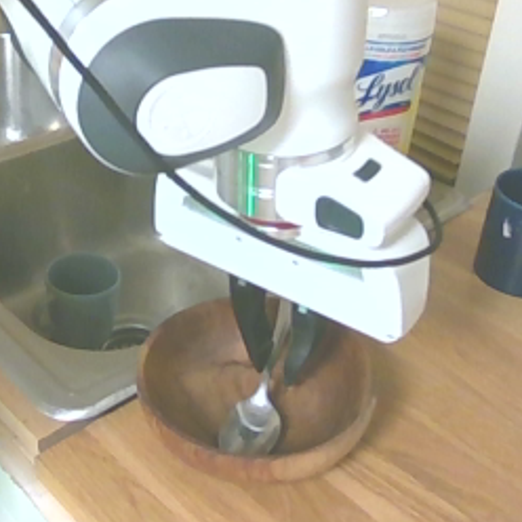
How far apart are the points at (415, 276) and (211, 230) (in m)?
0.144
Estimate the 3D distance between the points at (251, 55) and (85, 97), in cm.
8.3
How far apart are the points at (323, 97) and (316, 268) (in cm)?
11.7
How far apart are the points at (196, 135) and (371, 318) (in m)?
0.176
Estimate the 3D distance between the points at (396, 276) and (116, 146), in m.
0.181
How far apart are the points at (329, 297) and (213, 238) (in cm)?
9.3
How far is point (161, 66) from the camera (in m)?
0.388
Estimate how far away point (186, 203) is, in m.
0.577
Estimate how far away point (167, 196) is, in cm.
58.3
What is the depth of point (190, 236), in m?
0.589
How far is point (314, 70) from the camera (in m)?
0.433
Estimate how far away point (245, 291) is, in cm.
59.1
